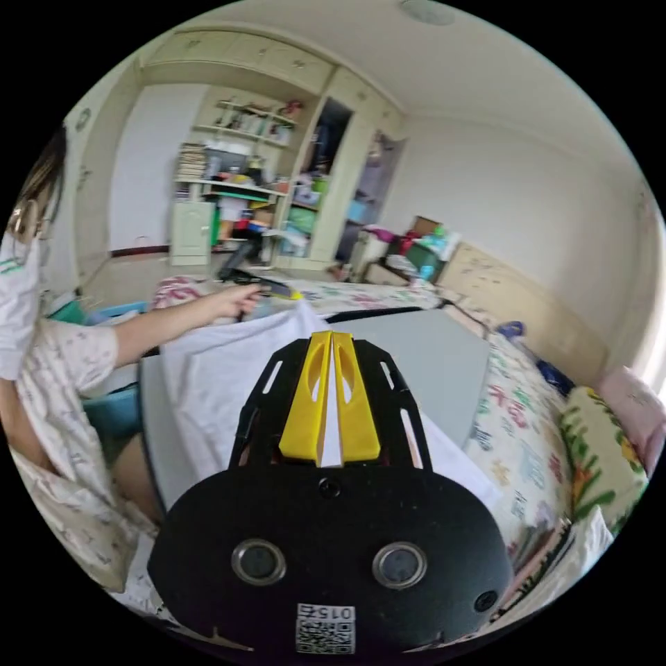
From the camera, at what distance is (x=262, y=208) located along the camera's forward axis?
2.566 meters

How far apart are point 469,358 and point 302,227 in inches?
116.02

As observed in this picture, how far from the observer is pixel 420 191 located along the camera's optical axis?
2562 millimetres

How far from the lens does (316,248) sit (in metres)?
3.150

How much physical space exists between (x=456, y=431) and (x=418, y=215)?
3.393 meters

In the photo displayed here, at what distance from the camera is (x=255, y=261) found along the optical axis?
2.630 meters

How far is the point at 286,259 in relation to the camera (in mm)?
2963

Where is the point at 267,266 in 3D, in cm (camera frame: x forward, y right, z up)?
(275.9, -96.3, 108.7)

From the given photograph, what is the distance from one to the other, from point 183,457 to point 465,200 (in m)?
3.755

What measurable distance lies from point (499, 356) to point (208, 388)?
173.2cm

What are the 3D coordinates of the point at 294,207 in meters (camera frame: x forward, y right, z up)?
(2.575, -0.557, 1.981)

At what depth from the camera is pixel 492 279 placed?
6.877ft

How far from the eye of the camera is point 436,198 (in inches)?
95.02

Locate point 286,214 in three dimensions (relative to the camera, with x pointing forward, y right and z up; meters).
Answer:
(2.569, -0.665, 1.852)

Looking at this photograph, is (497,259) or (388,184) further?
(388,184)

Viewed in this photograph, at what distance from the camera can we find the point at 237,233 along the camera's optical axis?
2.628m

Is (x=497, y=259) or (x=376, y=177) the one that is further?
(x=376, y=177)

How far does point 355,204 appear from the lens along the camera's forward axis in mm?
3111

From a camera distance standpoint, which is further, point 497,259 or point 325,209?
point 325,209

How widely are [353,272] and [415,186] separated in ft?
6.380

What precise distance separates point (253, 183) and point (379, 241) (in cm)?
207.1
